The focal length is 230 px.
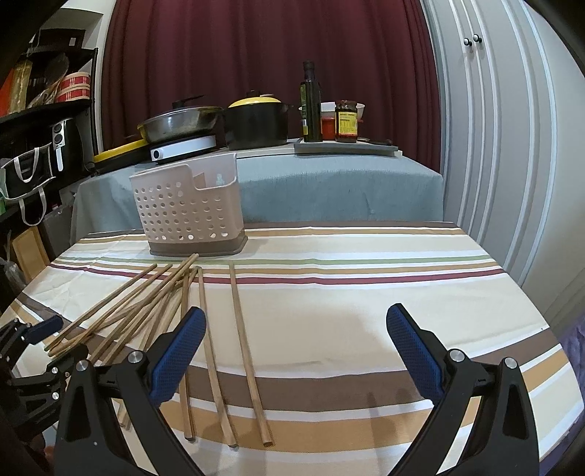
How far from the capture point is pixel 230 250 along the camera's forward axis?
1.098 ft

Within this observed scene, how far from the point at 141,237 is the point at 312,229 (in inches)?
14.90

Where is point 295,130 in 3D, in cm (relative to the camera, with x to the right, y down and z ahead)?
(-0.3, -52.9, 91.8)

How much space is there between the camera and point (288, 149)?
0.58 metres

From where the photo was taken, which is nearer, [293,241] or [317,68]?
[293,241]

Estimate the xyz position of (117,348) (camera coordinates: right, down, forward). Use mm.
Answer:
(-188, 107, 162)

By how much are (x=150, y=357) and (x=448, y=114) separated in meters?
1.16

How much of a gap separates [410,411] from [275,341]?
0.429ft

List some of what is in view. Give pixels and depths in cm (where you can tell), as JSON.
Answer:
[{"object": "hotplate", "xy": [183, 148], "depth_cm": 61.0}, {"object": "tray", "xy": [347, 148], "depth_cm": 53.9}, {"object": "cupboard", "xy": [512, 128]}, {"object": "pan", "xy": [179, 123], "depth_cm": 55.9}, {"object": "jar", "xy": [346, 123], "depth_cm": 55.3}, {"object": "pot", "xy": [258, 123], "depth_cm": 59.6}]

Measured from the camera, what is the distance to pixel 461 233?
354 millimetres

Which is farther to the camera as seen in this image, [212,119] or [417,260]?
[212,119]

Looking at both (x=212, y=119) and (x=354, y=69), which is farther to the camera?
(x=354, y=69)

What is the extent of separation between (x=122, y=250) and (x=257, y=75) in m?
0.95

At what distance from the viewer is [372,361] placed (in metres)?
0.16

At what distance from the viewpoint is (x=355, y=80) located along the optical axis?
0.77 m

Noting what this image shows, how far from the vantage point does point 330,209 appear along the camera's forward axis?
52.4 cm

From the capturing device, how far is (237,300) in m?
0.24

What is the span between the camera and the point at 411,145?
2.466 feet
